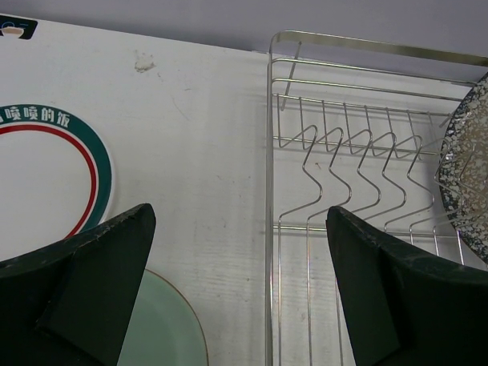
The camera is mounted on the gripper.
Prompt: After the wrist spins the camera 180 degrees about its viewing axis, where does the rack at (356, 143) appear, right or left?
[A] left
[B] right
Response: A

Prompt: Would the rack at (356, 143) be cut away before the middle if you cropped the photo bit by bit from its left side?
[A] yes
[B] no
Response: B

